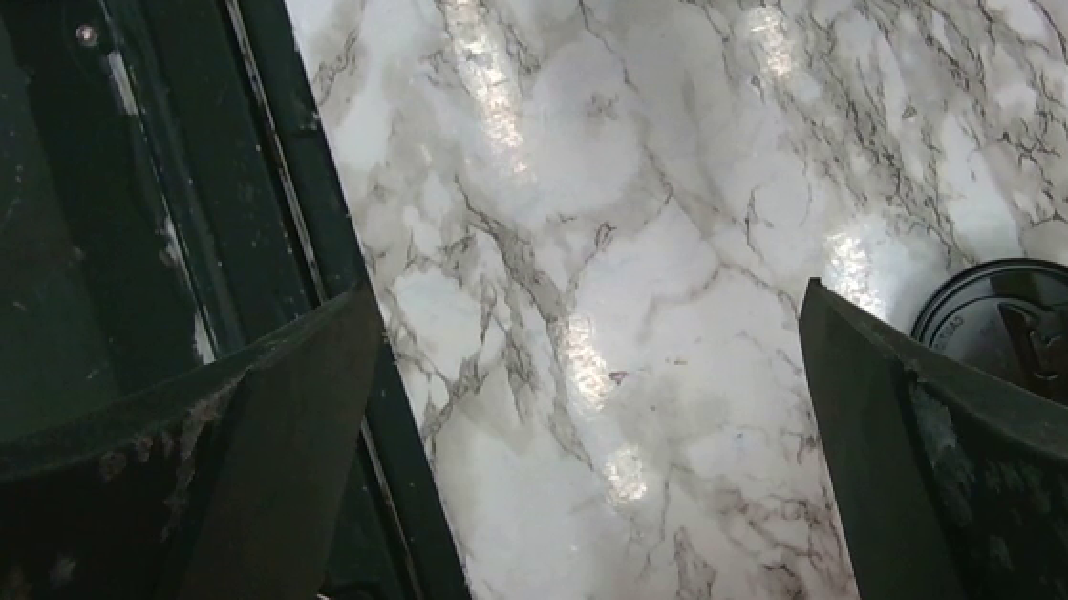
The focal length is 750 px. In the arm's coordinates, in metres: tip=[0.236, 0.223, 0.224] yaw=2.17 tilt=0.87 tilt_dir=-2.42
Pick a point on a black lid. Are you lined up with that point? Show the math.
Black lid: at (1038, 325)
Spot straight below the gripper: (668, 246)
Error right in the picture ≈ 0.160 m
Error up in the picture ≈ -0.034 m
Picture right, in the arm's axes = (cos(yaw), sin(yaw)) = (cos(2.17), sin(2.17)) = (-0.564, 0.826)
Picture up, in the arm's axes = (-sin(yaw), cos(yaw)) = (-0.826, -0.564)
Move = error right × picture right + error up × picture up = 0.160 × (-0.564, 0.826) + (-0.034) × (-0.826, -0.564) = (-0.062, 0.151) m
Target = tip + move = (0.236, 0.223) + (-0.062, 0.151) = (0.174, 0.374) m
Length of the move = √((-0.062)² + 0.151²) = 0.163 m
Lined up (within 0.02 m)? 0.163 ≥ 0.02, so no
